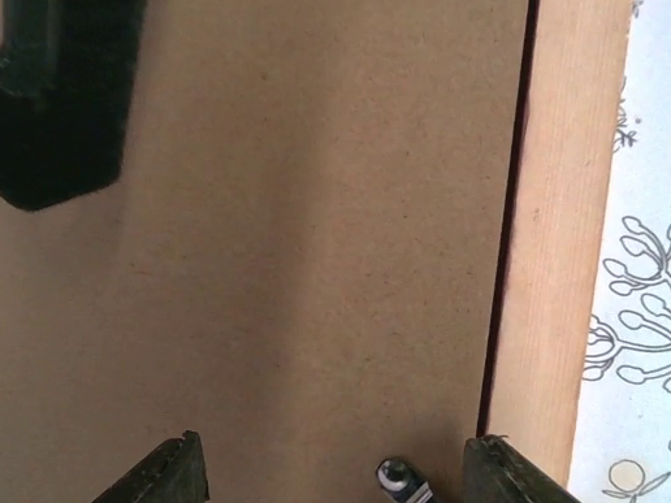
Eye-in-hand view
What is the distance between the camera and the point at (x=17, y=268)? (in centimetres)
Looks like 13 cm.

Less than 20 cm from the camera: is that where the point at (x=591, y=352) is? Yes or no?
yes

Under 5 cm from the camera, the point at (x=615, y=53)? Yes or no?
no

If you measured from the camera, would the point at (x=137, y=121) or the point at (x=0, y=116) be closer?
The point at (x=0, y=116) is closer to the camera.

